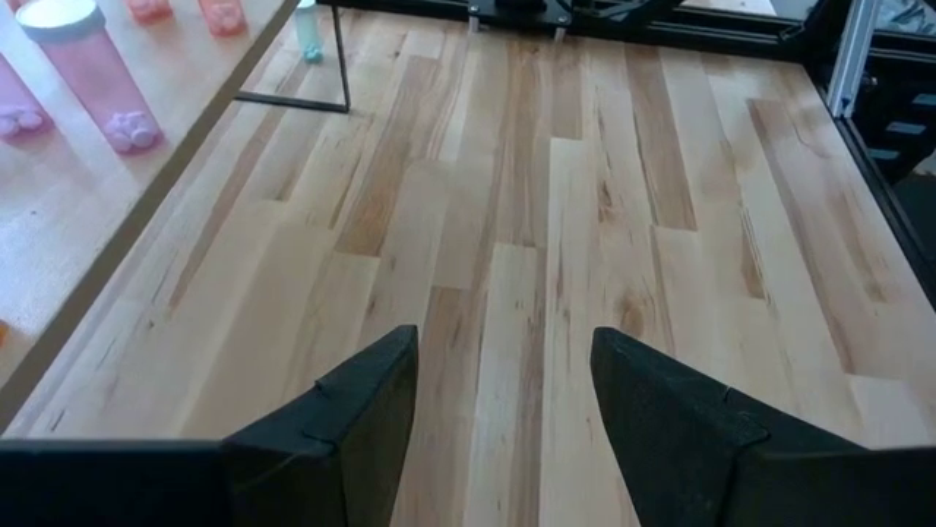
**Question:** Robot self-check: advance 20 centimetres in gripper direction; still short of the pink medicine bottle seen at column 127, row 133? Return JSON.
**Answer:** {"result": false}

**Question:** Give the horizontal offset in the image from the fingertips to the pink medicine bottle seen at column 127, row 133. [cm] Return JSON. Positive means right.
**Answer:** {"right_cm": -17.2}

